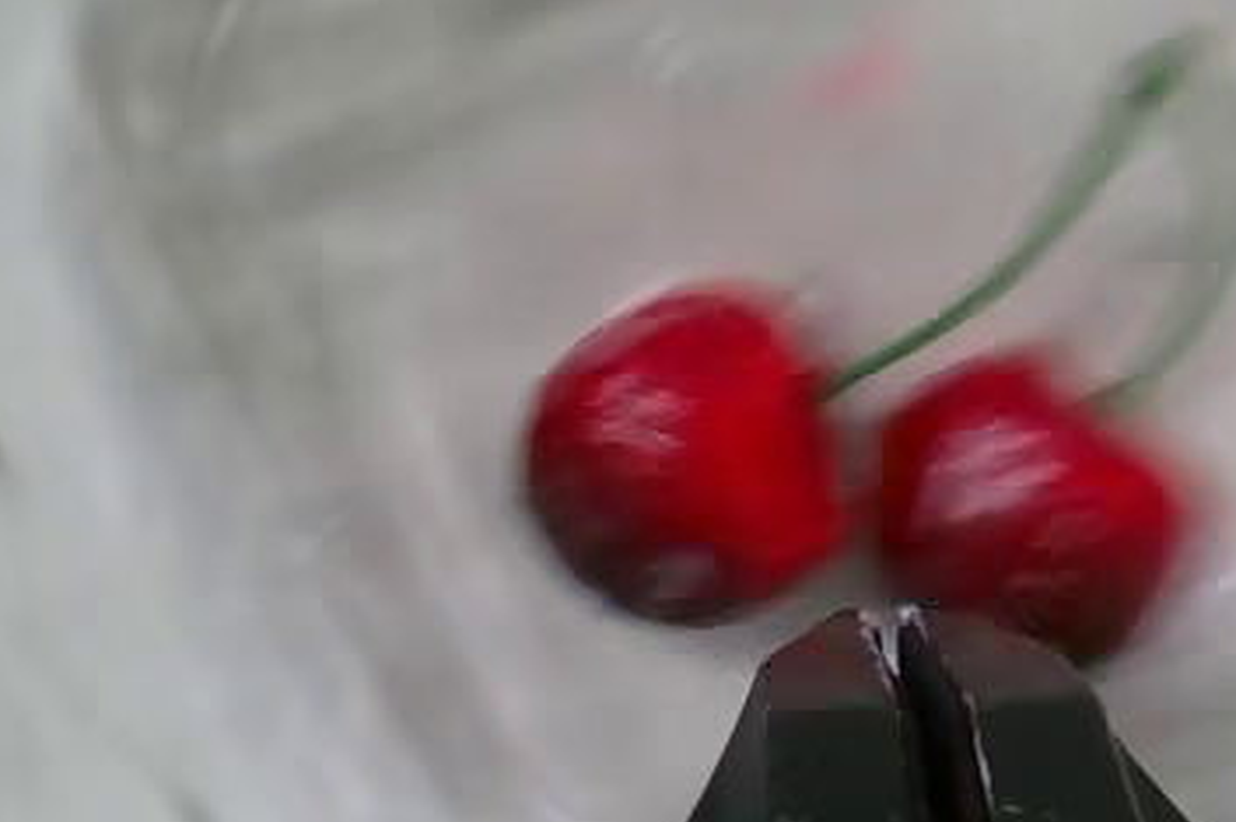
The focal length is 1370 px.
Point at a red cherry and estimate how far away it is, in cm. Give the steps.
Pixel: (681, 445)
Edge pixels: (613, 319), (755, 603)
Size in the image = √((755 − 613)² + (603 − 319)²) = 318 px
Real size ≈ 3.1 cm
Depth = focal length × real size / size in the image = 1370 × 3.1 / 318 = 13.4 cm
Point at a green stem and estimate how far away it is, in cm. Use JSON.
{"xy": [1157, 78], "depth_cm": 12.7}
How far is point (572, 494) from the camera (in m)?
0.13
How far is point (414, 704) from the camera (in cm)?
14.9
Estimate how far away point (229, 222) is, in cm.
13.4
